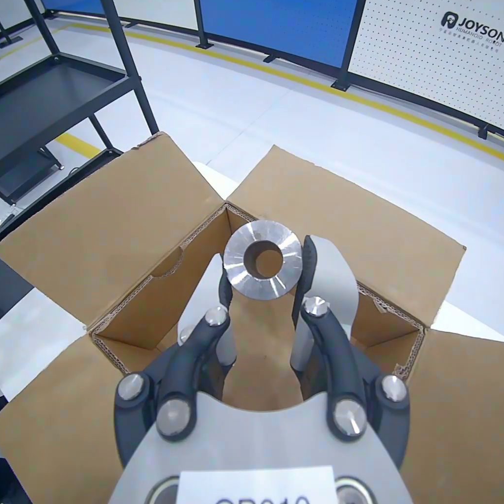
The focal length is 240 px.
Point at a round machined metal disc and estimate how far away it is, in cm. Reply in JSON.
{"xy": [256, 237], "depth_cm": 11.1}
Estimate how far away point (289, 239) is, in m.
0.111
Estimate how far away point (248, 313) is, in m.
0.411
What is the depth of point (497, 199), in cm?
141.6
